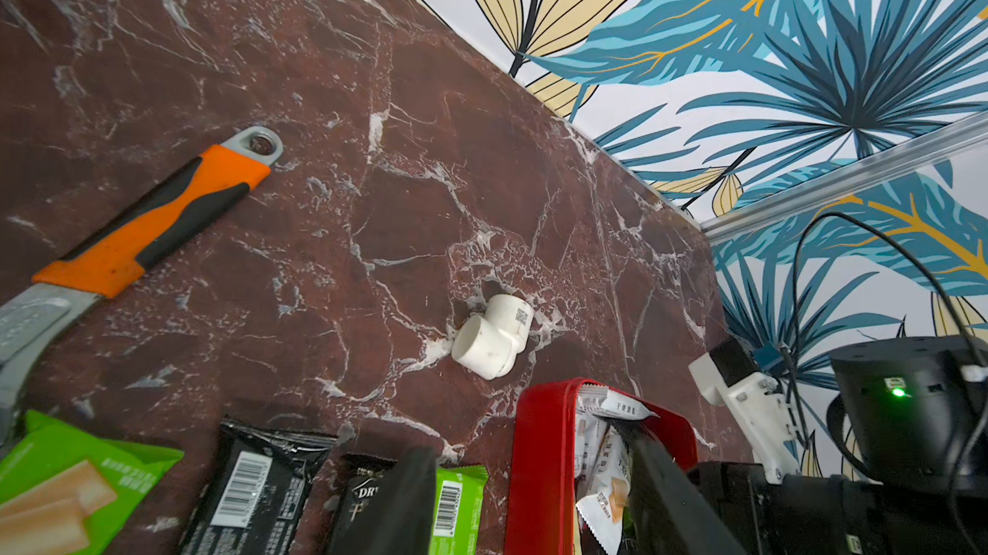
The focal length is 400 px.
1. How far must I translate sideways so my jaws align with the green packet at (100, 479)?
16.9cm to the left
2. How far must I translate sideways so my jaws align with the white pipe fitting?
2.8cm to the left
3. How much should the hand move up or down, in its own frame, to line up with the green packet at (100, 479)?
6.3cm down
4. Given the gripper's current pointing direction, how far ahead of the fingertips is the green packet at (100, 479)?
3.7cm
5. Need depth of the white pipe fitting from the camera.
28.8cm
